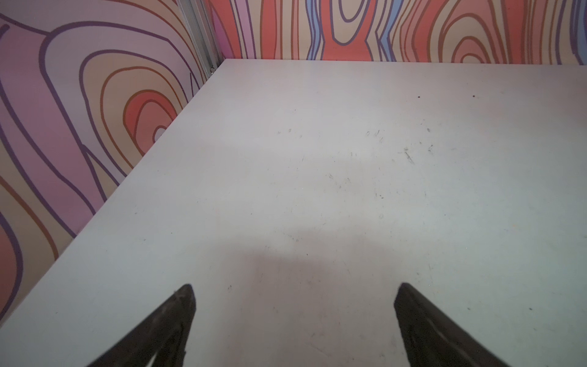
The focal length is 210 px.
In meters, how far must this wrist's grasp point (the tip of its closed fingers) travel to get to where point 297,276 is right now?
0.064

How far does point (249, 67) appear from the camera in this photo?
1.208 ft

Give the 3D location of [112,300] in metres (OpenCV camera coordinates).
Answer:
(-0.139, 0.085, 0.156)

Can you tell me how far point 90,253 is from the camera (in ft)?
0.589

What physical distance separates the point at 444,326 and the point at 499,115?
0.954ft

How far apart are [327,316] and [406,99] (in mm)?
267

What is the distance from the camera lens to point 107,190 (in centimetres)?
26.5

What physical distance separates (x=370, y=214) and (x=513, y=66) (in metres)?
0.344

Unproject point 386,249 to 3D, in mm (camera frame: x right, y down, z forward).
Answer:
(74, 51, 164)

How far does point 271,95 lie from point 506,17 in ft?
1.205

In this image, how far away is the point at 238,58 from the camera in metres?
0.432

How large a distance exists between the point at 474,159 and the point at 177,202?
305 mm

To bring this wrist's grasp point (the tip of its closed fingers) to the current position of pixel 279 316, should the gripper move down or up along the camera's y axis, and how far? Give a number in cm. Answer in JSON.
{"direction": "down", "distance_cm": 3.8}

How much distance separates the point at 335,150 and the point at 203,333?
192 mm

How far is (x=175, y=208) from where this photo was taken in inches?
7.93

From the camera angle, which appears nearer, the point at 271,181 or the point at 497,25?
the point at 271,181

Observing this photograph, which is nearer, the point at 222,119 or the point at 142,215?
the point at 142,215

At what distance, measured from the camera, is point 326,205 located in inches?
7.52

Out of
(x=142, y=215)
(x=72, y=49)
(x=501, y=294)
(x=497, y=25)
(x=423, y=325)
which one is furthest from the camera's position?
(x=497, y=25)

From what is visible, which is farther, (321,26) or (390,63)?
(321,26)

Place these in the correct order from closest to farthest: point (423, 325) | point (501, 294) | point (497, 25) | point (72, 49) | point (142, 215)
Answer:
point (423, 325) → point (501, 294) → point (142, 215) → point (72, 49) → point (497, 25)

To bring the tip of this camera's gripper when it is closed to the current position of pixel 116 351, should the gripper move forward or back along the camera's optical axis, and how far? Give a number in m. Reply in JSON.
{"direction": "back", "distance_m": 0.035}

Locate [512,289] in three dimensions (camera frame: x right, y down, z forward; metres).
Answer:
(0.151, 0.071, 0.143)

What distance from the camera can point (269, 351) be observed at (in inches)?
5.18

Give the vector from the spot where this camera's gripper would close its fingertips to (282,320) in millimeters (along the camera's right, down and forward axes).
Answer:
(-8, 40, 46)

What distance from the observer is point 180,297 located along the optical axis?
0.279 feet

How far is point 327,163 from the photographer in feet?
0.726
